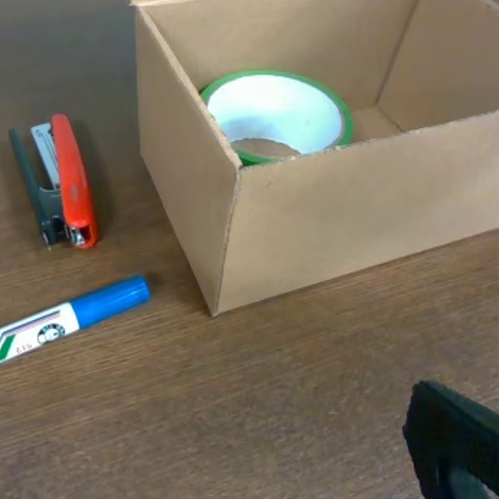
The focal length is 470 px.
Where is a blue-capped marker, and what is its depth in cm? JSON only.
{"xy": [19, 338], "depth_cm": 21.6}
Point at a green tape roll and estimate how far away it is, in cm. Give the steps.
Pixel: (268, 104)
Edge pixels: (272, 140), (283, 73)
Apparent span = √((283 − 272)² + (140 − 73)²) = 68 px
Real span ≈ 4.3 cm
Depth = focal length × real span / apparent span = 470 × 4.3 / 68 = 29.7 cm
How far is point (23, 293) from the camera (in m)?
0.25
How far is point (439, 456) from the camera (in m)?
0.09
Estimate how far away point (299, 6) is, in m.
0.27
